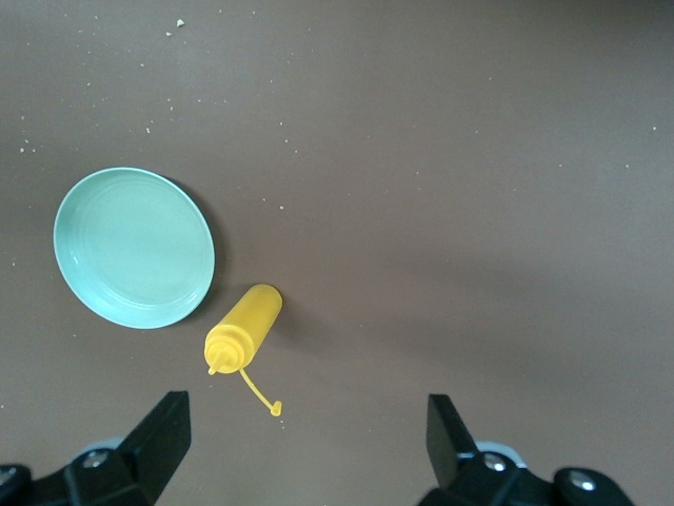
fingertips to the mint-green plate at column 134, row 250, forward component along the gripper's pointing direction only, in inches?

13.7 in forward.

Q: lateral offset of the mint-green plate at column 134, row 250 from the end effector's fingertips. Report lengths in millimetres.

Roughly 242 mm left for the mint-green plate at column 134, row 250.

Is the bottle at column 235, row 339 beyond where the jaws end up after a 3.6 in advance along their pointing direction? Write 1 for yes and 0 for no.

1

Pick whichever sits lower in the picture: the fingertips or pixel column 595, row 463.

In the picture, pixel column 595, row 463 appears lower than the fingertips.

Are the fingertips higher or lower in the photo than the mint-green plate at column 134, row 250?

In the photo, the fingertips appear lower than the mint-green plate at column 134, row 250.

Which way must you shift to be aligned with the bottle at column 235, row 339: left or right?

Hmm, left.

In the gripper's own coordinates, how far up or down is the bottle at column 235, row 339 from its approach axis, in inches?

The up/down offset of the bottle at column 235, row 339 from the tool axis, in the end effector's frame, is 1.7 in down.

